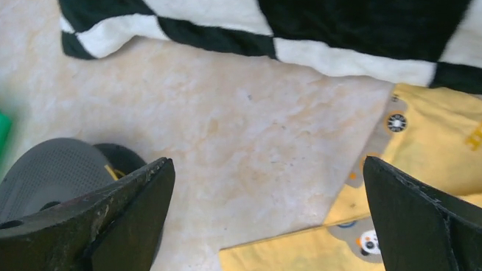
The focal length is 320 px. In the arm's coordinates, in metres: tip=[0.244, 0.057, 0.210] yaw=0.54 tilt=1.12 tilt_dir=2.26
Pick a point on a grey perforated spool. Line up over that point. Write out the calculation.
Grey perforated spool: at (58, 172)
Where the gripper would land: (329, 179)
Error right in the image ~ -0.299 m
Error up in the image ~ 0.008 m
Image right, in the arm's axes = (cos(yaw), sin(yaw)) = (cos(0.54), sin(0.54)) = (0.858, 0.514)
Image up, in the arm's axes = (-sin(yaw), cos(yaw)) = (-0.514, 0.858)
Move = error right * image right + error up * image up = -0.299 * (0.858, 0.514) + 0.008 * (-0.514, 0.858) = (-0.261, -0.147) m
New position = tip + move = (0.244, 0.057) + (-0.261, -0.147) = (-0.017, -0.090) m
Length of the move = sqrt((-0.261)**2 + (-0.147)**2) = 0.300 m
Lined up before moving (within 0.02 m)? 0.300 >= 0.02, so no
